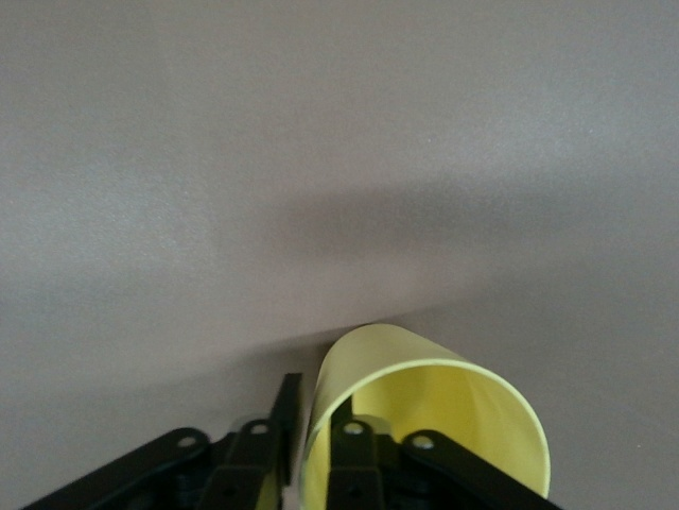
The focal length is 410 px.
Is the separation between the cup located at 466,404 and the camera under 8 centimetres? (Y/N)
N
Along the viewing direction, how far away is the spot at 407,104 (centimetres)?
Somewhere near 19.0 centimetres.
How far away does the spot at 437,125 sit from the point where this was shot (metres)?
The depth is 0.192 metres.
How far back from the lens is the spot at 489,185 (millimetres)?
Roughly 198 millimetres.
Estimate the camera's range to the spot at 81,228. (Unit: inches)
About 7.1 inches from the camera.
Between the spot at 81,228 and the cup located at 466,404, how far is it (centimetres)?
It comes to 18.3 centimetres.
